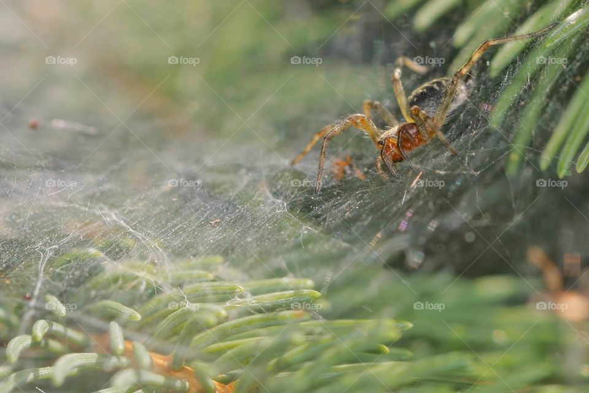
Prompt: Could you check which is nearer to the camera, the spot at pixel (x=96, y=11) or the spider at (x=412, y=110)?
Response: The spider at (x=412, y=110) sits closer.

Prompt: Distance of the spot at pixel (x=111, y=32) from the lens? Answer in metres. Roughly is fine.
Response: The spot at pixel (x=111, y=32) sits about 0.10 metres away.

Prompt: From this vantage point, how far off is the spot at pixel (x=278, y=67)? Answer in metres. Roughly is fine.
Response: The spot at pixel (x=278, y=67) sits about 0.09 metres away.

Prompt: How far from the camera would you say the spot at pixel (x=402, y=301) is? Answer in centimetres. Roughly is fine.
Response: Looks like 7 centimetres.

